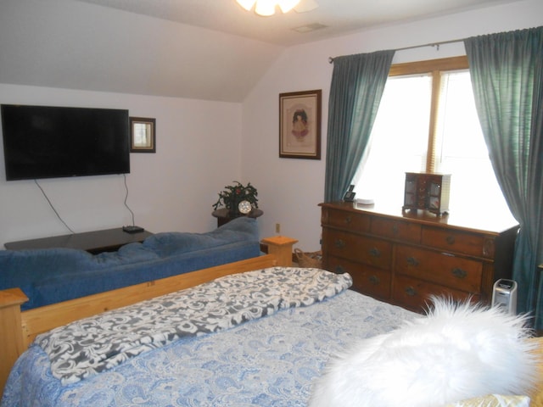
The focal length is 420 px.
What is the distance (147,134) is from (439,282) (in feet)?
11.2

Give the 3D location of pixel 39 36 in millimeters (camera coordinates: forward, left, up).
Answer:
(3496, 1922, 1381)

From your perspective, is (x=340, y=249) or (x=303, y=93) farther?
(x=303, y=93)

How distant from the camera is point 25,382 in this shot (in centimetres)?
154

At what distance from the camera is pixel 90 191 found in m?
4.44

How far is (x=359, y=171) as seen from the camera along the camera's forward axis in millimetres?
4246

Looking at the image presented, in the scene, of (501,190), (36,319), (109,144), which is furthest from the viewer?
(109,144)

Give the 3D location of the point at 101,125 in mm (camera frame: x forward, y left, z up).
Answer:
(4328, 1744, 805)

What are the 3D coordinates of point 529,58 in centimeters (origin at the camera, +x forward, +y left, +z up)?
(300, -183, 103)

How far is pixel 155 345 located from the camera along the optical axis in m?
1.59

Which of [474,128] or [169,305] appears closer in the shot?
[169,305]

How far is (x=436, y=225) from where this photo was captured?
3.12 metres

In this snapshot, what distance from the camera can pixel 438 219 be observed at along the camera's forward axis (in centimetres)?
322

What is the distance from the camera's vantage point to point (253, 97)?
5.48 metres

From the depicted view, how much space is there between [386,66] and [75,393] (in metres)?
3.58

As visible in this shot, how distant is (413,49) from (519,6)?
0.87m

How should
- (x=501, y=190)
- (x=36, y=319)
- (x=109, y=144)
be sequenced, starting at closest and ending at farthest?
(x=36, y=319), (x=501, y=190), (x=109, y=144)

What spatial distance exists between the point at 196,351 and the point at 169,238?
829 mm

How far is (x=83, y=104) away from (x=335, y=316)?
360 centimetres

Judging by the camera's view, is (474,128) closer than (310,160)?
Yes

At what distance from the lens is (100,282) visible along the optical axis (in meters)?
2.04

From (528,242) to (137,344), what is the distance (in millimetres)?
2818

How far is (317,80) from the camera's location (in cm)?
462
